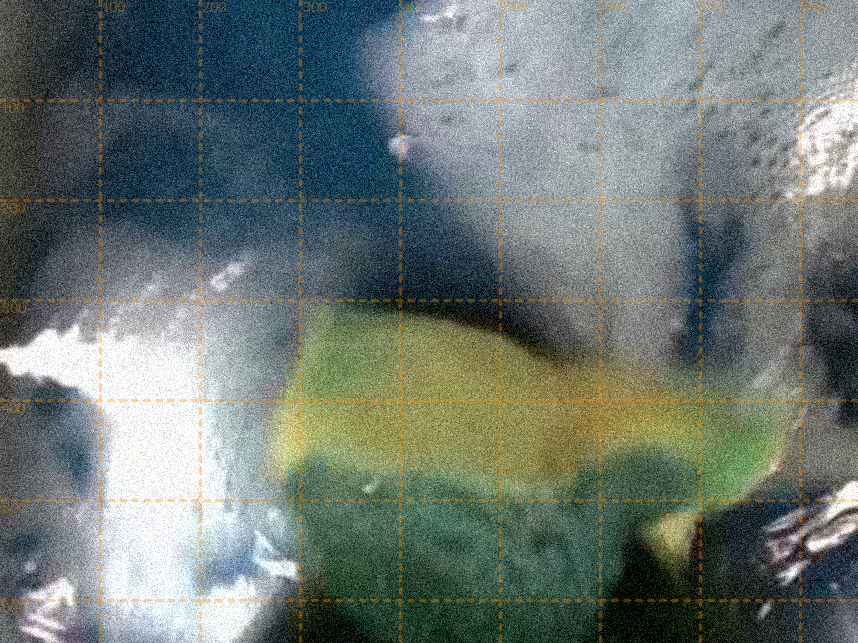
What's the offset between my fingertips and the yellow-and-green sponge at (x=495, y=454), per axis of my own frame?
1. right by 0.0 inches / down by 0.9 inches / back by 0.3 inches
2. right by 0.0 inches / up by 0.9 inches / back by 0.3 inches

2

